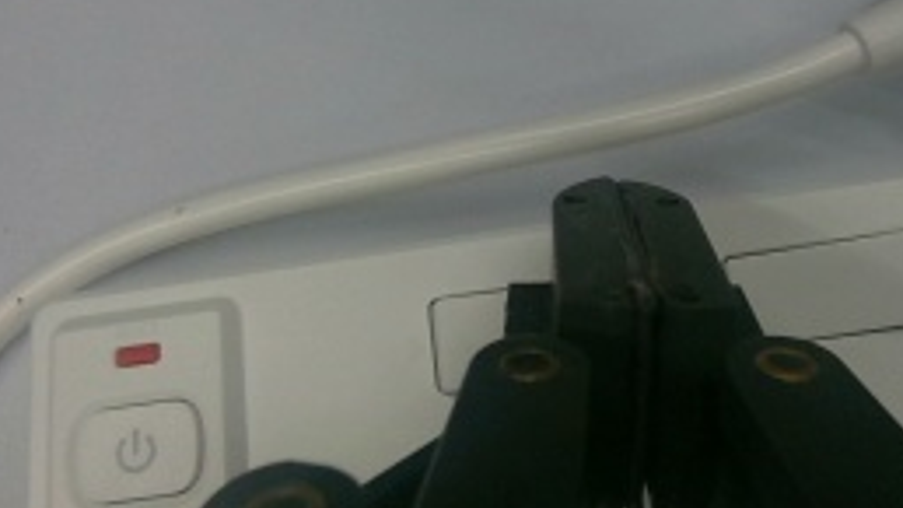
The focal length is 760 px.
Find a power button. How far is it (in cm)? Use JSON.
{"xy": [138, 450], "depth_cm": 10.8}
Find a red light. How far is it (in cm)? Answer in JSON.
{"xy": [134, 355], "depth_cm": 11.1}
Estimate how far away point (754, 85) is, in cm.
12.3
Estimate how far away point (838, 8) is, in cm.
14.7
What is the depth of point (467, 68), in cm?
14.8
